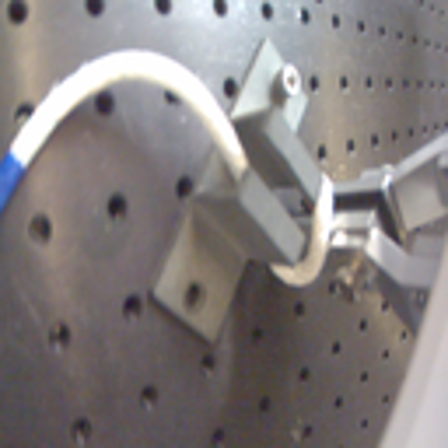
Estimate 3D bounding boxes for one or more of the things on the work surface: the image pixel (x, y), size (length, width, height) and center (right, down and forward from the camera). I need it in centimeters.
- gray bracket: [229, 222], [8.6, 2.9, 2.8], [1.2, -1.1, 12.5] cm

